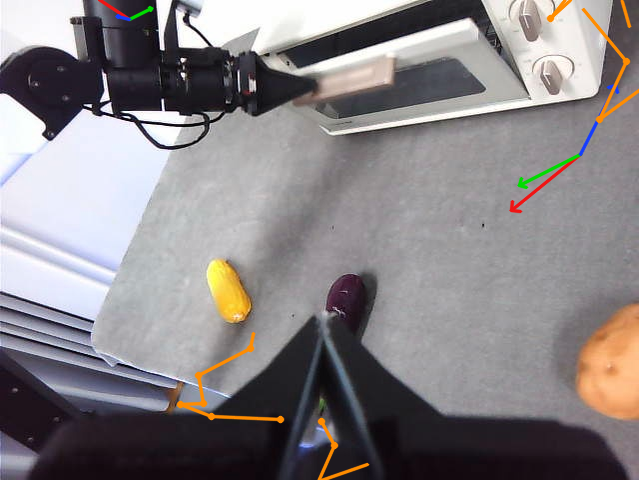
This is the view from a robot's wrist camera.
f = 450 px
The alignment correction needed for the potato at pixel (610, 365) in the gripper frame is 20.9 cm right and 13.6 cm down.
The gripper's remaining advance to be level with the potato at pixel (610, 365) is 16.1 cm.
